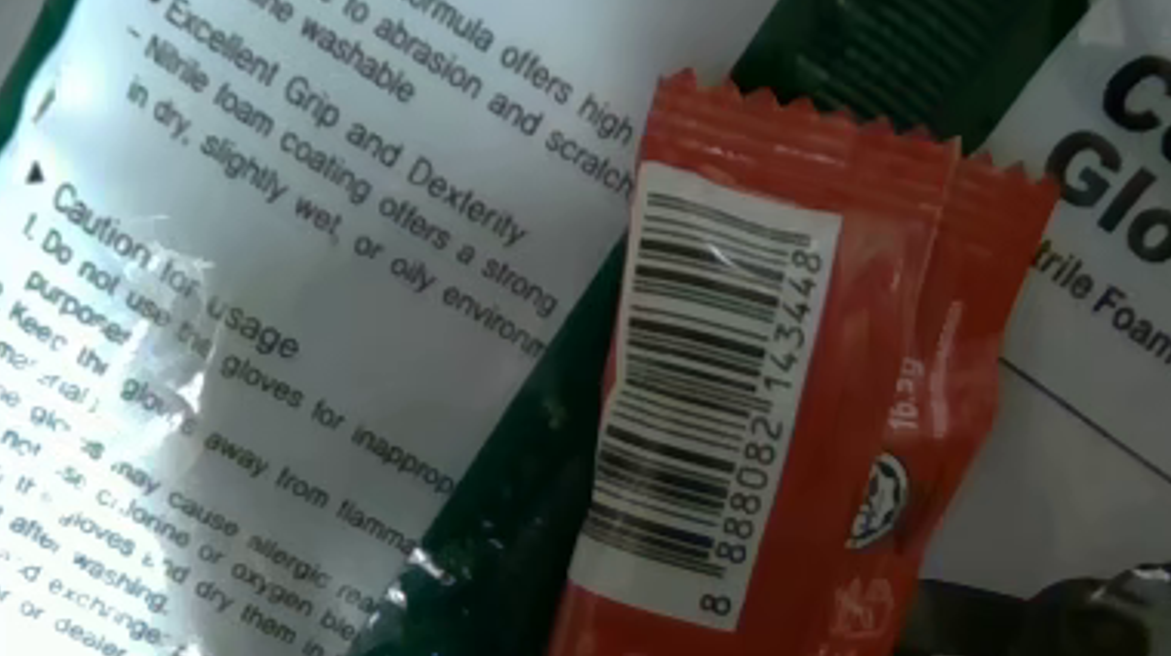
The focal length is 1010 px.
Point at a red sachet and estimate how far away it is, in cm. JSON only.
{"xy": [762, 506], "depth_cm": 7.7}
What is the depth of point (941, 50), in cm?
7.9
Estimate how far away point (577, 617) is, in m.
0.081
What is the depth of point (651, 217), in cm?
7.8
